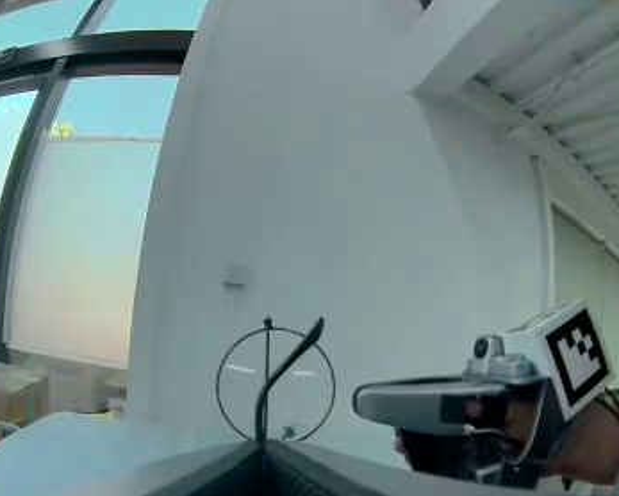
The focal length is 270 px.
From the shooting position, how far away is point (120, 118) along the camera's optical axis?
1340 mm

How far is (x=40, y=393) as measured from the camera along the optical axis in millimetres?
682

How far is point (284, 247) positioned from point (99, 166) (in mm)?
1162

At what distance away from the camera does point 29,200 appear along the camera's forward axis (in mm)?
1076

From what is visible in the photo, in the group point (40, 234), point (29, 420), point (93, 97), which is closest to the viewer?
point (29, 420)

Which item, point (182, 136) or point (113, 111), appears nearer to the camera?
point (182, 136)

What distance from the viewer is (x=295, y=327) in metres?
1.018

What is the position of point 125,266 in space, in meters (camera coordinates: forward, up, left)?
(1.167, -0.059, 0.916)

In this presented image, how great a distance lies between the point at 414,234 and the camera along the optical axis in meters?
1.285

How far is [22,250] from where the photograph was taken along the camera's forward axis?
1.010 m

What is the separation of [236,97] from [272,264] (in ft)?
2.574

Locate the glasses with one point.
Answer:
(273, 382)

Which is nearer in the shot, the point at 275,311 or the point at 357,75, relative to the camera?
the point at 275,311

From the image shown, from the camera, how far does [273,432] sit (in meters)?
0.896

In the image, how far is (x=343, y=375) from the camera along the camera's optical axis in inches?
40.77

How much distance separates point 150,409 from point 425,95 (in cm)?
209.5

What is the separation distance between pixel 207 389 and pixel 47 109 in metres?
1.906

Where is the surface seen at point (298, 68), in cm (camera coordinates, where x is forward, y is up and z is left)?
(130.0, 90.8, 2.8)
